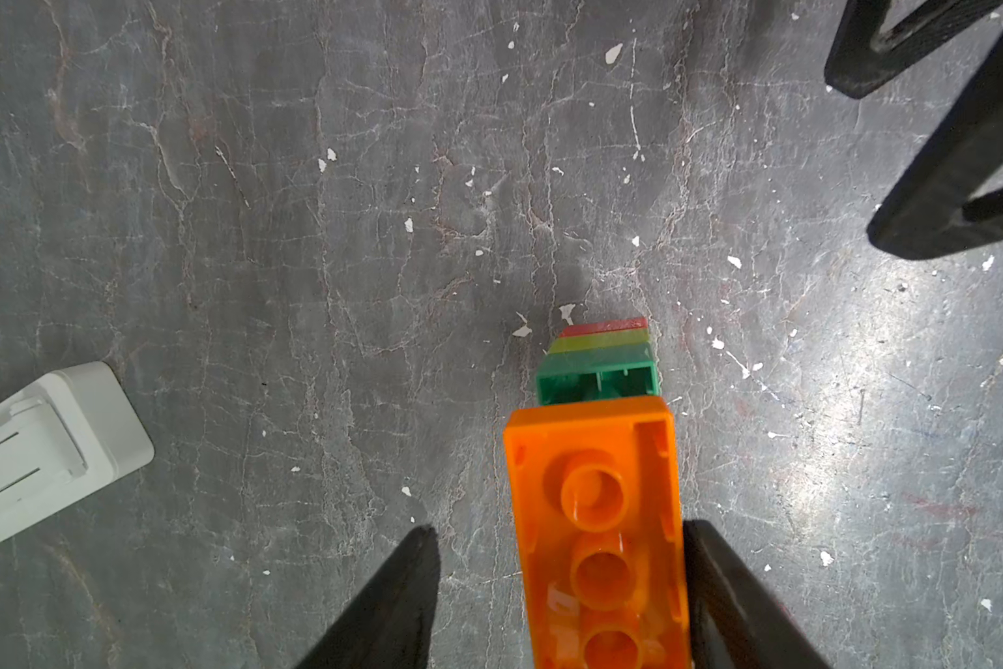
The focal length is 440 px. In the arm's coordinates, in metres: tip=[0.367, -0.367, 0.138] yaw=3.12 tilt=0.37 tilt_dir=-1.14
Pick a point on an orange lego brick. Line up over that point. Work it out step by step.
Orange lego brick: pixel (601, 542)
Where the gripper would land: (558, 554)
Offset right in the picture ≈ 0.010 m
Offset up in the picture ≈ 0.010 m
Picture right, in the arm's axes = (cos(yaw), sin(yaw)) = (cos(3.12), sin(3.12)) = (-1.000, 0.022)
Picture up, in the arm's axes = (-sin(yaw), cos(yaw)) = (-0.022, -1.000)
Move = offset right · picture right + offset up · picture up = 0.010 · (-1.000, 0.022) + 0.010 · (-0.022, -1.000) = (-0.010, -0.010) m
New position = tip + move = (0.367, -0.367) + (-0.010, -0.010) = (0.357, -0.377) m
Distance to move = √((-0.010)² + (-0.010)²) = 0.014 m
Lined up already (within 0.02 m)? 0.014 < 0.02, so yes
